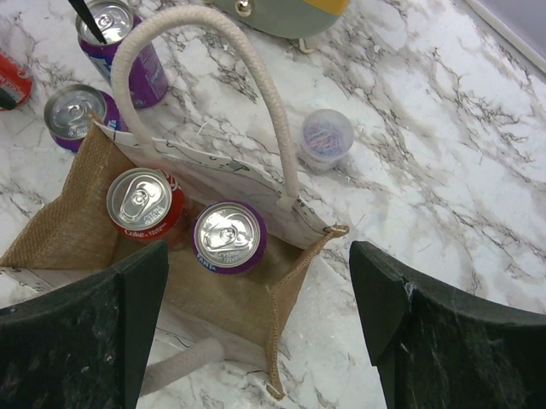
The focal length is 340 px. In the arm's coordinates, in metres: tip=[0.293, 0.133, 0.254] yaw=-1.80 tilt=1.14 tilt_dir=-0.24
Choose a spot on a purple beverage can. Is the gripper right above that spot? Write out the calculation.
Purple beverage can: at (114, 17)
Going straight down, the gripper lands at: (256, 275)
Error right in the image ≈ -0.138 m
Error up in the image ≈ 0.237 m
Image right, in the arm's axes = (cos(yaw), sin(yaw)) = (cos(-1.80), sin(-1.80)) = (-0.227, -0.974)
Image up, in the arm's axes = (-sin(yaw), cos(yaw)) = (0.974, -0.227)
Move = error right * image right + error up * image up = -0.138 * (-0.227, -0.974) + 0.237 * (0.974, -0.227) = (0.262, 0.081) m
Target = tip + move = (0.293, 0.133) + (0.262, 0.081) = (0.555, 0.214) m
Distance to move = sqrt(0.262^2 + 0.081^2) = 0.274 m
Lined up (within 0.02 m)? 0.274 >= 0.02, so no
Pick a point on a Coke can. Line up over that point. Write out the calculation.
Coke can: at (148, 206)
Going straight down, the gripper lands at: (256, 275)
Error right in the image ≈ -0.090 m
Error up in the image ≈ 0.050 m
Image right, in the arm's axes = (cos(yaw), sin(yaw)) = (cos(-1.80), sin(-1.80)) = (-0.227, -0.974)
Image up, in the arm's axes = (-sin(yaw), cos(yaw)) = (0.974, -0.227)
Move = error right * image right + error up * image up = -0.090 * (-0.227, -0.974) + 0.050 * (0.974, -0.227) = (0.069, 0.076) m
Target = tip + move = (0.293, 0.133) + (0.069, 0.076) = (0.362, 0.209) m
Distance to move = sqrt(0.069^2 + 0.076^2) = 0.103 m
Lined up before the move (within 0.02 m)? 0.103 >= 0.02, so no
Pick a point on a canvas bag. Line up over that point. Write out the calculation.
Canvas bag: at (240, 311)
Going straight down, the gripper lands at: (256, 275)
Error right in the image ≈ -0.019 m
Error up in the image ≈ -0.039 m
Image right, in the arm's axes = (cos(yaw), sin(yaw)) = (cos(-1.80), sin(-1.80)) = (-0.227, -0.974)
Image up, in the arm's axes = (-sin(yaw), cos(yaw)) = (0.974, -0.227)
Move = error right * image right + error up * image up = -0.019 * (-0.227, -0.974) + (-0.039) * (0.974, -0.227) = (-0.034, 0.027) m
Target = tip + move = (0.293, 0.133) + (-0.034, 0.027) = (0.259, 0.160) m
Distance to move = sqrt((-0.034)^2 + 0.027^2) = 0.043 m
Lined up before the move (within 0.02 m)? 0.043 >= 0.02, so no
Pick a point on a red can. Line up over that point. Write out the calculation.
Red can: at (15, 81)
Going straight down, the gripper lands at: (256, 275)
Error right in the image ≈ -0.282 m
Error up in the image ≈ 0.220 m
Image right, in the arm's axes = (cos(yaw), sin(yaw)) = (cos(-1.80), sin(-1.80)) = (-0.227, -0.974)
Image up, in the arm's axes = (-sin(yaw), cos(yaw)) = (0.974, -0.227)
Move = error right * image right + error up * image up = -0.282 * (-0.227, -0.974) + 0.220 * (0.974, -0.227) = (0.278, 0.225) m
Target = tip + move = (0.293, 0.133) + (0.278, 0.225) = (0.571, 0.358) m
Distance to move = sqrt(0.278^2 + 0.225^2) = 0.358 m
Lined up before the move (within 0.02 m)? 0.358 >= 0.02, so no
